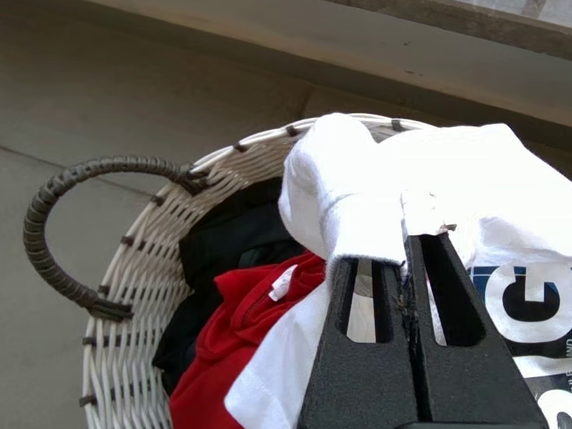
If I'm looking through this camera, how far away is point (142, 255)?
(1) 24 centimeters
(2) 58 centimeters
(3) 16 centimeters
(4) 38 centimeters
4
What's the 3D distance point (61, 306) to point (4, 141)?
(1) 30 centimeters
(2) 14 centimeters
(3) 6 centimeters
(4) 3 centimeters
1
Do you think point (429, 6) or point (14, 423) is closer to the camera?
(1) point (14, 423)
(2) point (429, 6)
2
